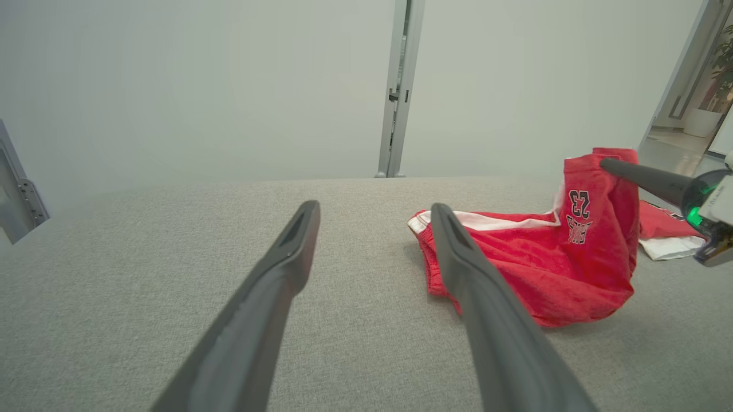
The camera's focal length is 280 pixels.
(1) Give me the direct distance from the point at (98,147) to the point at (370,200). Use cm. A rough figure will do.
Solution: 79 cm or so.
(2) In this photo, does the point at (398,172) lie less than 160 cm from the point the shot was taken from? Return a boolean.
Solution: true
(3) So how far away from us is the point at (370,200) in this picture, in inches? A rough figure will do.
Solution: About 18 in from the camera.
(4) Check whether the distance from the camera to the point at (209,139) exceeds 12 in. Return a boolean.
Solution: true
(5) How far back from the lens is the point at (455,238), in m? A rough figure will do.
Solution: 0.09 m.
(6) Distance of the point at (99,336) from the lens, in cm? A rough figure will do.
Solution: That's 22 cm.
